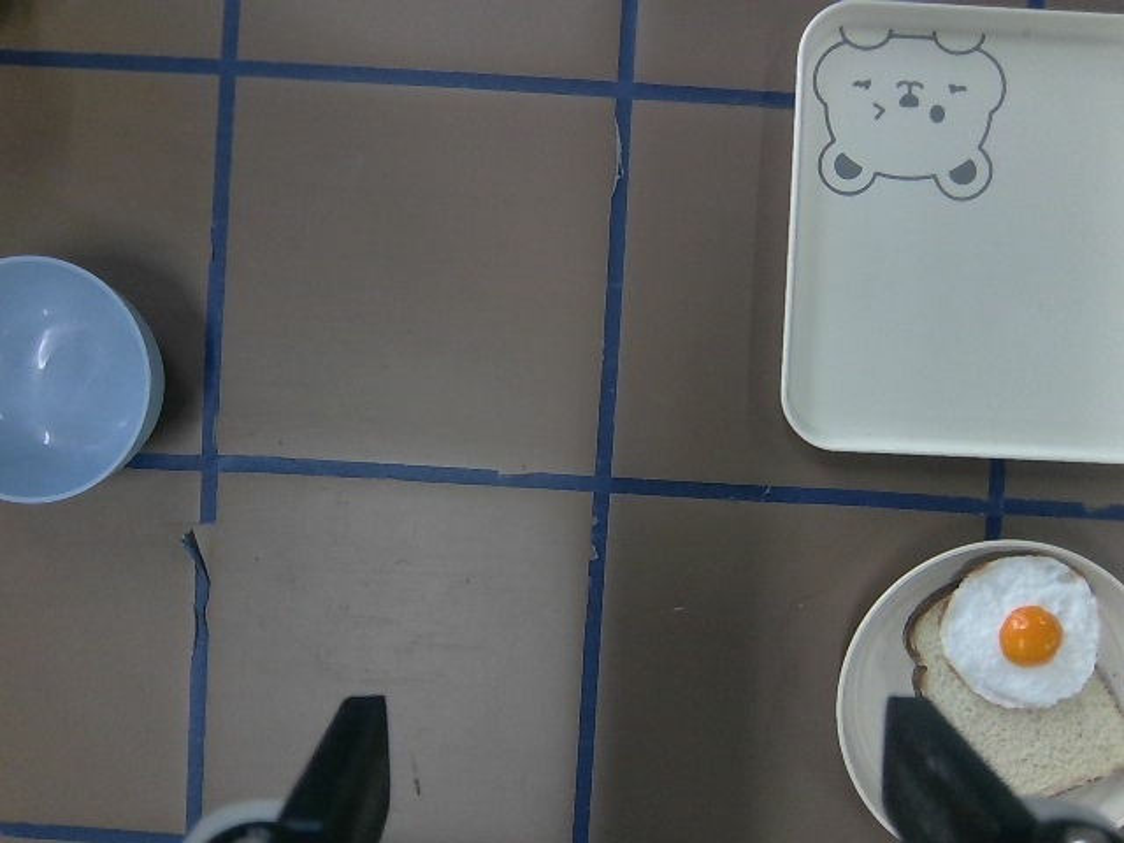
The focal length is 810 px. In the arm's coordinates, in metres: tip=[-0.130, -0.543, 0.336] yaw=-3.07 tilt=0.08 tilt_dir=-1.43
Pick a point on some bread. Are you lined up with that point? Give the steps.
Bread: at (1051, 750)
Spot straight below the gripper: (591, 505)
Gap right in the image ≈ 0.270 m
Gap up in the image ≈ -0.146 m
Image right, in the arm's axes = (cos(yaw), sin(yaw)) = (cos(-3.07), sin(-3.07)) = (-0.997, -0.072)
Image up, in the arm's axes = (-sin(yaw), cos(yaw)) = (0.072, -0.997)
Move = gap right × image right + gap up × image up = 0.270 × (-0.997, -0.072) + (-0.146) × (0.072, -0.997) = (-0.280, 0.126) m
Target = tip + move = (-0.130, -0.543) + (-0.280, 0.126) = (-0.410, -0.417) m
Distance to move = √((-0.280)² + 0.126²) = 0.307 m
Lined up (within 0.02 m)? 0.307 ≥ 0.02, so no
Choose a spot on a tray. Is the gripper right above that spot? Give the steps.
Tray: at (954, 299)
Spot straight below the gripper: (591, 505)
Gap right in the image ≈ 0.223 m
Gap up in the image ≈ 0.124 m
Image right, in the arm's axes = (cos(yaw), sin(yaw)) = (cos(-3.07), sin(-3.07)) = (-0.997, -0.072)
Image up, in the arm's axes = (-sin(yaw), cos(yaw)) = (0.072, -0.997)
Move = gap right × image right + gap up × image up = 0.223 × (-0.997, -0.072) + 0.124 × (0.072, -0.997) = (-0.213, -0.140) m
Target = tip + move = (-0.130, -0.543) + (-0.213, -0.140) = (-0.343, -0.683) m
Distance to move = √((-0.213)² + (-0.140)²) = 0.255 m
Lined up (within 0.02 m)? 0.255 ≥ 0.02, so no
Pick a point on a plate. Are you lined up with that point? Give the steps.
Plate: at (875, 671)
Spot straight below the gripper: (591, 505)
Gap right in the image ≈ 0.172 m
Gap up in the image ≈ -0.103 m
Image right, in the arm's axes = (cos(yaw), sin(yaw)) = (cos(-3.07), sin(-3.07)) = (-0.997, -0.072)
Image up, in the arm's axes = (-sin(yaw), cos(yaw)) = (0.072, -0.997)
Move = gap right × image right + gap up × image up = 0.172 × (-0.997, -0.072) + (-0.103) × (0.072, -0.997) = (-0.179, 0.090) m
Target = tip + move = (-0.130, -0.543) + (-0.179, 0.090) = (-0.309, -0.453) m
Distance to move = √((-0.179)² + 0.090²) = 0.200 m
Lined up (within 0.02 m)? 0.200 ≥ 0.02, so no
